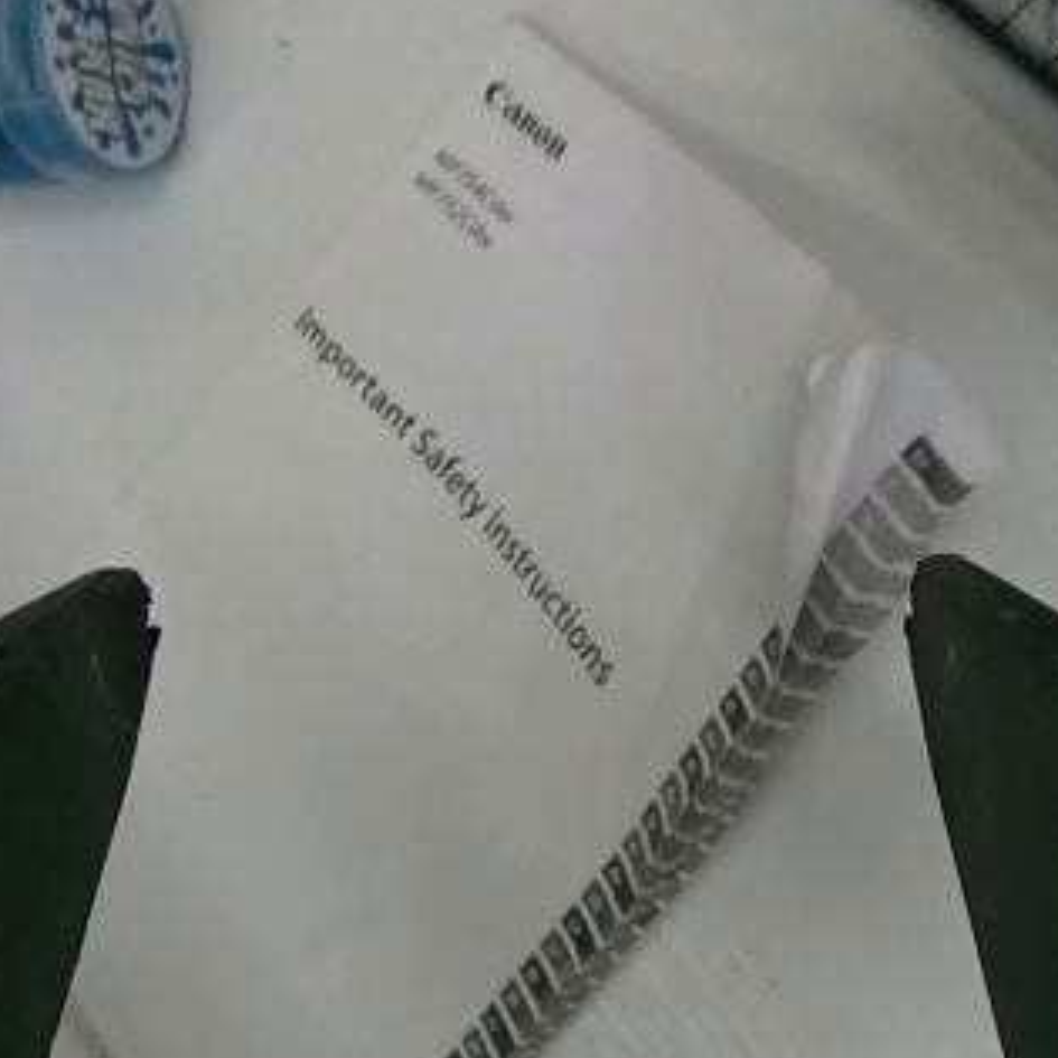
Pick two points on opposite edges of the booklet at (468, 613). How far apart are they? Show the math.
Actual size ≈ 26.5 cm
Edge pixels: (129, 1043), (773, 229)
Size in pixels = √((773 − 129)² + (1043 − 229)²) = 1038 px
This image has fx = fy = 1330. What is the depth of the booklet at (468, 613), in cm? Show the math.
Distance = focal length × actual size / size in pixels = 1330 × 26.5 / 1038 = 34.0 cm
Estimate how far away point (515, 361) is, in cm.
33.3
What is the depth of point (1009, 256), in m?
0.298
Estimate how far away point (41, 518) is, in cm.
37.5
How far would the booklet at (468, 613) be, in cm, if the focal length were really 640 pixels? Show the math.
Distance = focal length × actual size / size in pixels = 640 × 26.5 / 1038 = 16.3 cm
